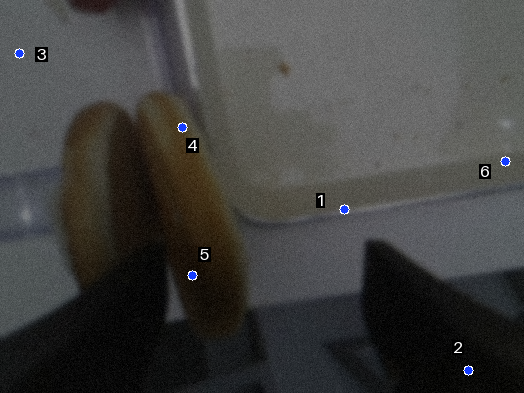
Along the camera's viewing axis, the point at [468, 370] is 6cm out.
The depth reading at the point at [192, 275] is 13cm.
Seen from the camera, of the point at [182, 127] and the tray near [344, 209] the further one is the tray near [344, 209].
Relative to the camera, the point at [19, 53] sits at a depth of 19cm.
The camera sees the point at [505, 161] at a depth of 21cm.
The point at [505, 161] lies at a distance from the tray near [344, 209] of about 9cm.
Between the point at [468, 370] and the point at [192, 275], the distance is 9cm.
